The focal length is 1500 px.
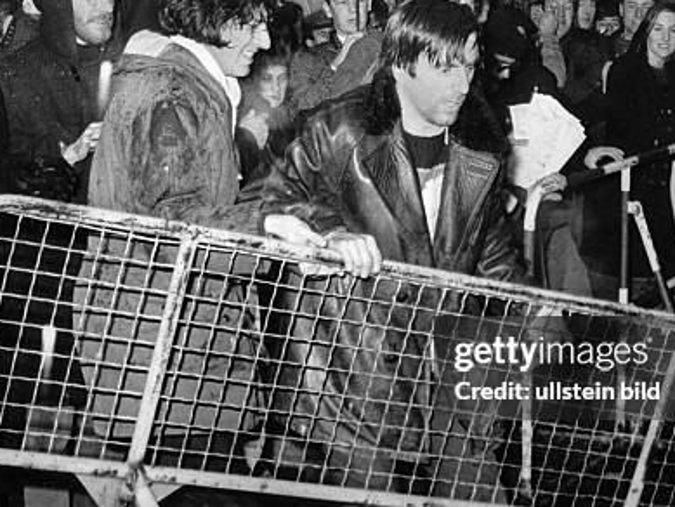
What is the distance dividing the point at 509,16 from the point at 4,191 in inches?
112

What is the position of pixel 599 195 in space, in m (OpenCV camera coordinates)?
(1.21, -0.27, 6.90)

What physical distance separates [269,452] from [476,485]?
2.04ft

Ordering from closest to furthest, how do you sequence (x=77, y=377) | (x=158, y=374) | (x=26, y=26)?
(x=158, y=374)
(x=77, y=377)
(x=26, y=26)

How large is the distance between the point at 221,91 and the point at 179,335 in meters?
0.70

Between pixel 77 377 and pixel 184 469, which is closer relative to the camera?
pixel 184 469

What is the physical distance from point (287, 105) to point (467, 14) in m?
2.41

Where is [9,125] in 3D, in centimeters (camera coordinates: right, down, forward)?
(-122, -47, 555)

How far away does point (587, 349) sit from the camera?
5246 millimetres

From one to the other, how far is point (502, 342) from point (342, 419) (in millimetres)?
642

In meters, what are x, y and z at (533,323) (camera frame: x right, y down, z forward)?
(0.49, 0.18, 3.78)

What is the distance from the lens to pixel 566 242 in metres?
6.58

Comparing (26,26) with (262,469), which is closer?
(262,469)

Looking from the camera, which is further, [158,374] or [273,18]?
[273,18]

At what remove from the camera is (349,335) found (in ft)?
12.0

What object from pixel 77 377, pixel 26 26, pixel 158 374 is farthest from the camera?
pixel 26 26

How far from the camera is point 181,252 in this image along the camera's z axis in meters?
3.23

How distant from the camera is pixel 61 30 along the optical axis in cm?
586

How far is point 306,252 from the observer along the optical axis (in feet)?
10.8

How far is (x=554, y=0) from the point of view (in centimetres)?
786

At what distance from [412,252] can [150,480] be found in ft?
3.17

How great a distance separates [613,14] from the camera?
861 centimetres

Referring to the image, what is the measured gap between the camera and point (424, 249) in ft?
12.8
